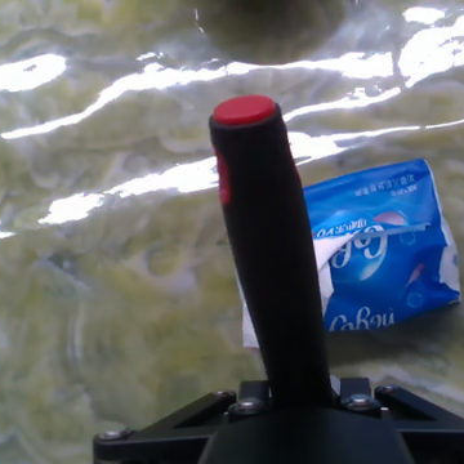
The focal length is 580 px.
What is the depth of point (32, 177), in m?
0.492
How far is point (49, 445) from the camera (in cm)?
41.8
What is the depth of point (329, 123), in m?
0.459
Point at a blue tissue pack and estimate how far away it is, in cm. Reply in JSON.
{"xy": [389, 275], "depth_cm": 36.7}
